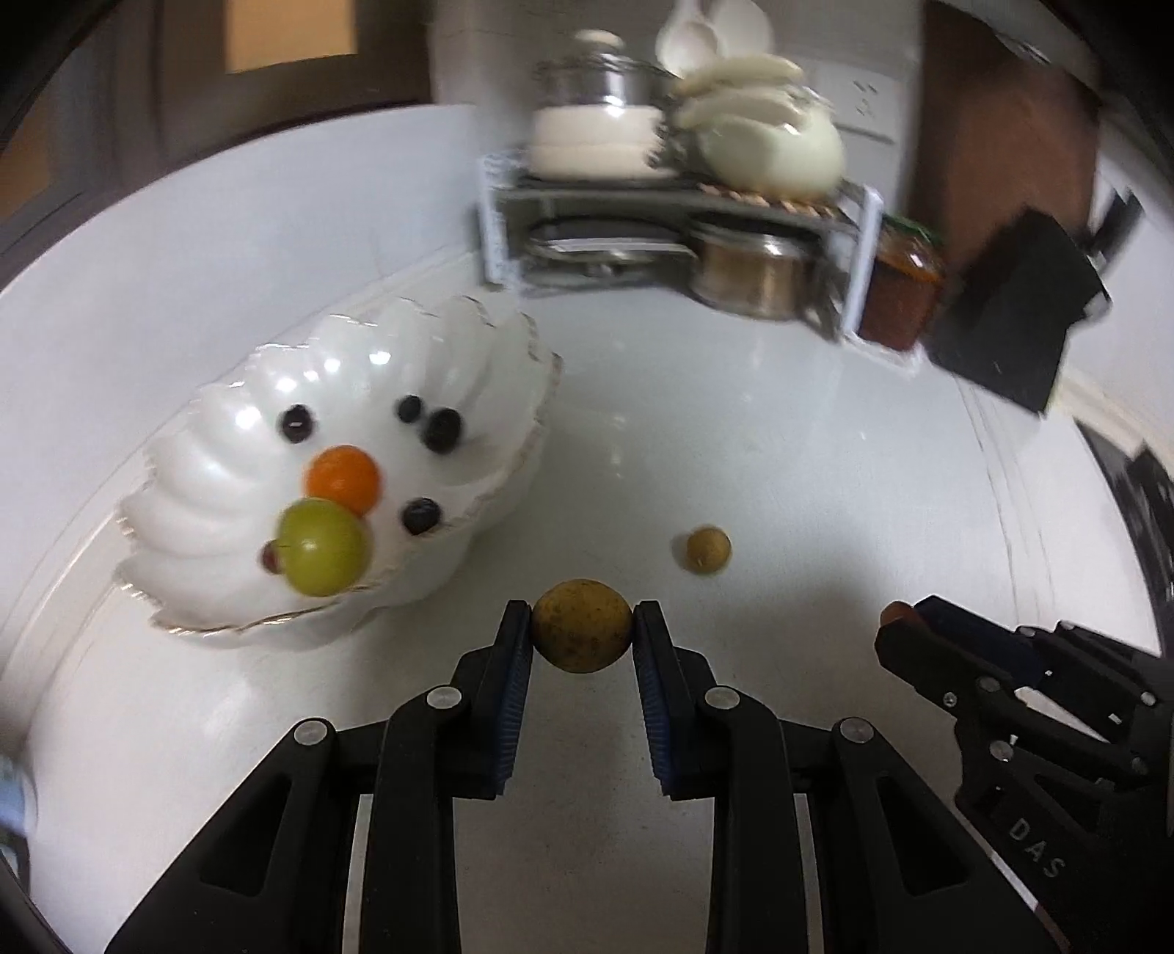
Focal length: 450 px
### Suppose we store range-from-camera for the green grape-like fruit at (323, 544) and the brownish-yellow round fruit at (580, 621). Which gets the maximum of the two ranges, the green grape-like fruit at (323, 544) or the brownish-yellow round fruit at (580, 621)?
The green grape-like fruit

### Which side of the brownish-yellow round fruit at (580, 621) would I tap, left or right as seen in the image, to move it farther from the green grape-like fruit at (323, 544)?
Left

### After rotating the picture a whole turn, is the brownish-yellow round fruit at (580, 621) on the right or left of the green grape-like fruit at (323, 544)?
Right

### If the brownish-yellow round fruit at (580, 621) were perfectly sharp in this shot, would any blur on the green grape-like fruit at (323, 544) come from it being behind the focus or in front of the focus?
Behind the focus

